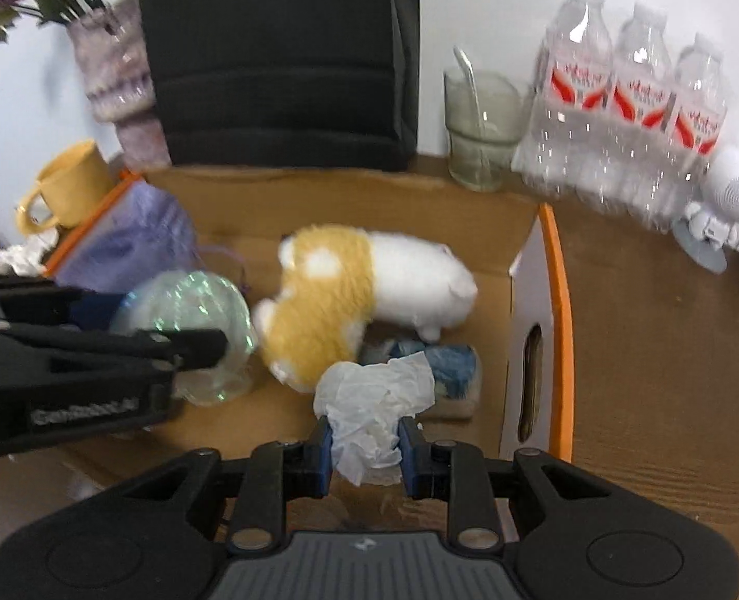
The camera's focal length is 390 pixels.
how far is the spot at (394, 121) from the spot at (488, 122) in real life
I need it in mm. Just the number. 104
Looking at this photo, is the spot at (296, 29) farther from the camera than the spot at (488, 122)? no
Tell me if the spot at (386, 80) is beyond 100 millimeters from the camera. yes
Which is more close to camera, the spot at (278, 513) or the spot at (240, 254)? spot at (278, 513)
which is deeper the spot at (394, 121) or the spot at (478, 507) spot at (394, 121)
